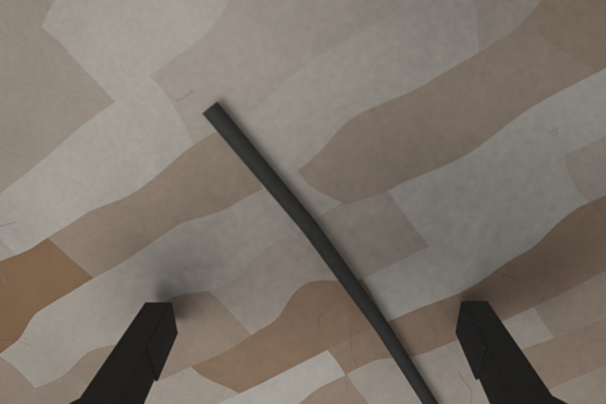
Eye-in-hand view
- Give the along-axis distance from the fingertip plane to point 40,348.
- 0.5 cm
- How far apart are the jaw tips and point 39,357?
- 8.1 cm
- In the photo, does point 40,348 appear to the left of the hand? (Y/N)
- Y
- To aim straight at point 40,348, how far up or down in the gripper's frame should the gripper travel?
- 1.5 cm down
